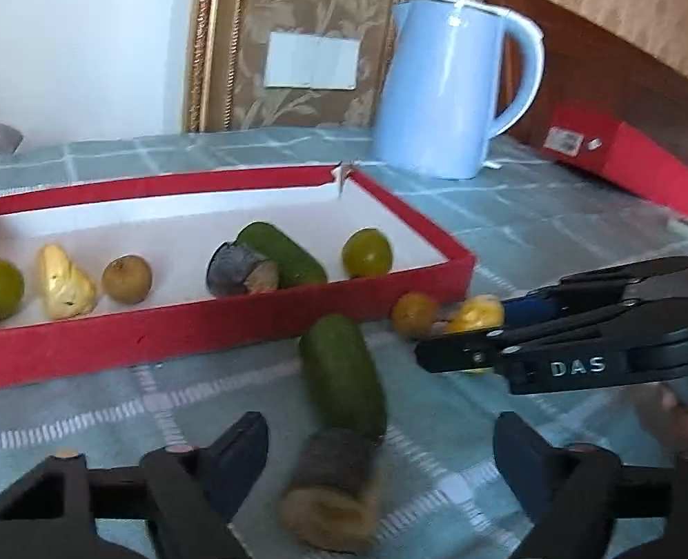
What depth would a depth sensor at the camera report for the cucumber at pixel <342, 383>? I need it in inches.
roughly 8.6 in
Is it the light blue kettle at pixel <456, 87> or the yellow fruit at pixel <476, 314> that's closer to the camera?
the yellow fruit
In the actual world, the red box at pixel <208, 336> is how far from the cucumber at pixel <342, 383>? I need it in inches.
roughly 3.1 in
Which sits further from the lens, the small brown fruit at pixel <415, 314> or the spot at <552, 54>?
the spot at <552, 54>
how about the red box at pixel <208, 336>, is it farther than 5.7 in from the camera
yes
